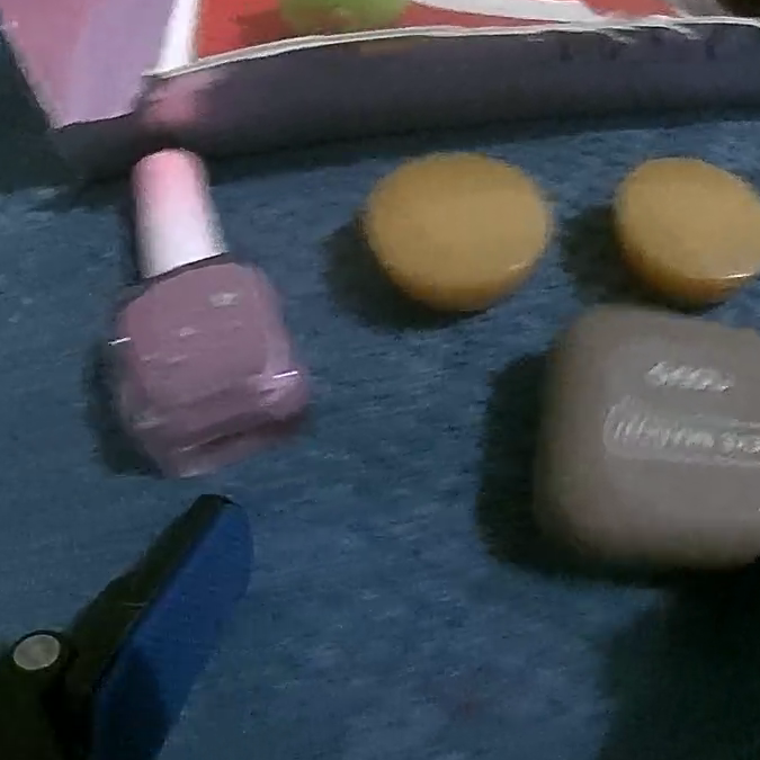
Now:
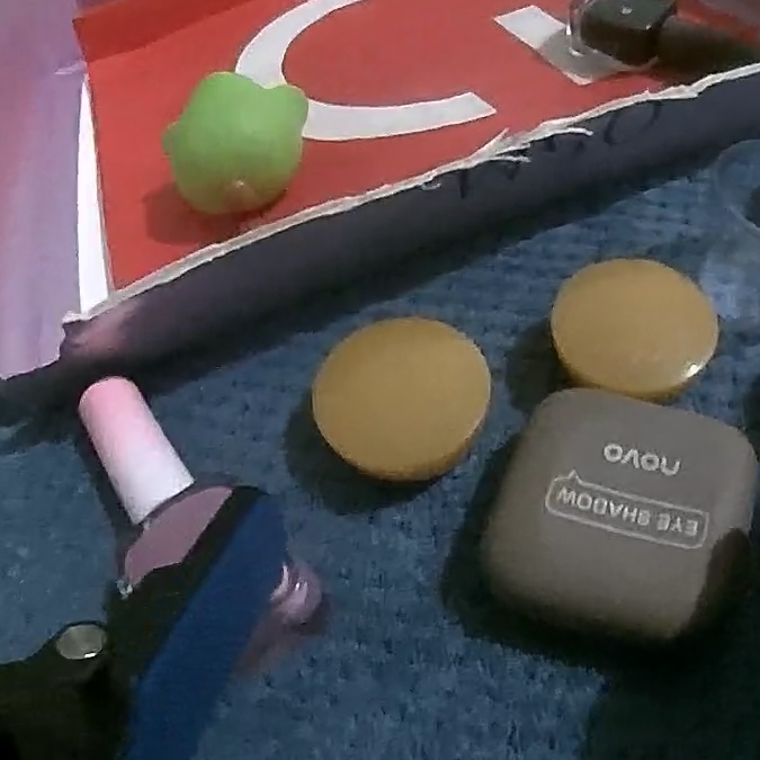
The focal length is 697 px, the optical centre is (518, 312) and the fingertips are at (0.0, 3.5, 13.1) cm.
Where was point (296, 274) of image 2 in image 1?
[379, 97]
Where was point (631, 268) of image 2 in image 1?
[703, 171]
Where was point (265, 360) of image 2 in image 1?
[322, 176]
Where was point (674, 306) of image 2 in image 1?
[737, 215]
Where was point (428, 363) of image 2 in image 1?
[486, 201]
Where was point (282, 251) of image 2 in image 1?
[378, 62]
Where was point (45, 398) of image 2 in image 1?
[97, 163]
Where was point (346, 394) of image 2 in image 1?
[399, 210]
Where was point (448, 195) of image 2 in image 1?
[547, 54]
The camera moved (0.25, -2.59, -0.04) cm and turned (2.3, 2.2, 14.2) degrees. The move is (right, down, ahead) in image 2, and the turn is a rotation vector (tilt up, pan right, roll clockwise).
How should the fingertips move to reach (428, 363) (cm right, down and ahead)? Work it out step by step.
In image 1: (486, 201)
Lens distortion: small
Corrected for the turn = (486, 201) rotated by (-2.3, -2.2, -14.2) degrees = (437, 243)
Shift in y = 243 - 363 = -120 px
Pixels from centre = 243 - 312 = -69 px
Depth = (focal length * move down - pixels from centre * move ahead) / shift = (697 * (-2.59) - (-69) * (-0.04)) / (-120) = (-1805.23 - 2.76) / (-120) = -1807.99 / (-120) = 15.1 cm
Right of the camera = (x - centre x) * depth / focal length = (428 - 518) * 15.1 / 697 = -1.9 cm
Down from the camera = (y - centre y) * depth / focal length = (363 - 312) * 15.1 / 697 = 1.1 cm
From the fingertips = (right, down, depth) - fingertips = (-1.9, 1.1, 15.1) - (0.0, 3.5, 13.1) = (-1.9, -2.4, 2.0) cm
Between the fingers? no
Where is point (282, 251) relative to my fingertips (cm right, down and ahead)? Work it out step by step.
In image 1: (378, 62)
Lens distortion: too large to triangulate
Depth by eye ≈ 14.6 cm
Right of the camera ≈ -5.2 cm
Down from the camera ≈ -1.3 cm
From the fingertips = (right, down, depth) - fingertips = (-5.2, -1.3, 14.6) - (0.0, 3.5, 13.1) = (-5.2, -4.8, 1.5) cm
Between the fingers? no
